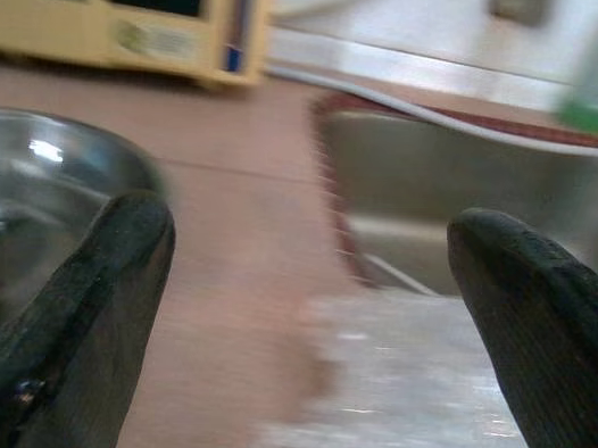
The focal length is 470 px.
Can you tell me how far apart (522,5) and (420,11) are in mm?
101

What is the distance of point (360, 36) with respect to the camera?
50.3cm

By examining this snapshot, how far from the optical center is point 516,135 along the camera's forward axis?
489 mm

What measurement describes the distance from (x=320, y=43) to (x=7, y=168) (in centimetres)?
37.3

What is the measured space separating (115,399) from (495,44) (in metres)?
0.570

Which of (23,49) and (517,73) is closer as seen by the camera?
(23,49)

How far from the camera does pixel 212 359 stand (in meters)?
0.171

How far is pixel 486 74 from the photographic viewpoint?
54.3 centimetres

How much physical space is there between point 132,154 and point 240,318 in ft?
0.319

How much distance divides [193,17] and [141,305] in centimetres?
29.8

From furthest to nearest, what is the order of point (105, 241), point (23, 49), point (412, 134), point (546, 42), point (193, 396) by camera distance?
point (546, 42) → point (412, 134) → point (23, 49) → point (193, 396) → point (105, 241)

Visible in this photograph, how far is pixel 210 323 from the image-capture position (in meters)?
0.187

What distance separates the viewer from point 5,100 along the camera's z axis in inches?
11.55

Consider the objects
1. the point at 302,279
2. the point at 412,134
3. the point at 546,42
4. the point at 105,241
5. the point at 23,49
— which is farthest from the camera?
the point at 546,42

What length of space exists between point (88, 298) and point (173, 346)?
0.118 m

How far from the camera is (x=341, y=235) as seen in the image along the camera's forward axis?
10.38 inches

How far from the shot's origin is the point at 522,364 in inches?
3.04

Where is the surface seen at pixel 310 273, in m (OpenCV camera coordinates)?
(0.005, 0.025, 0.230)

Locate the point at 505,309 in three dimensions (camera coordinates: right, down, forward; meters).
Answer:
(0.037, 0.015, 0.082)

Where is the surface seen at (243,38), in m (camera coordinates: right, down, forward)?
(-0.042, -0.140, 0.338)

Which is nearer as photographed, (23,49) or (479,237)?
(479,237)

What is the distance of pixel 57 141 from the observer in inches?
8.81

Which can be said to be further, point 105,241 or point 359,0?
point 359,0
